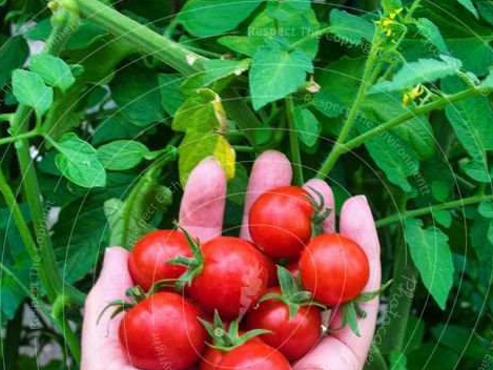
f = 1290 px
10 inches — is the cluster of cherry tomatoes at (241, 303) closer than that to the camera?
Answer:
No
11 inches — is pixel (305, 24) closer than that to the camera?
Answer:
No
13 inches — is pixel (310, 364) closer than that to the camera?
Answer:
No
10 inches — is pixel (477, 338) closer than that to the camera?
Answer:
No
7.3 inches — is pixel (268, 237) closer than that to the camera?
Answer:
No
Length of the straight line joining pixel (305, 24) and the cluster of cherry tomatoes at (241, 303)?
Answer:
roughly 9.7 centimetres
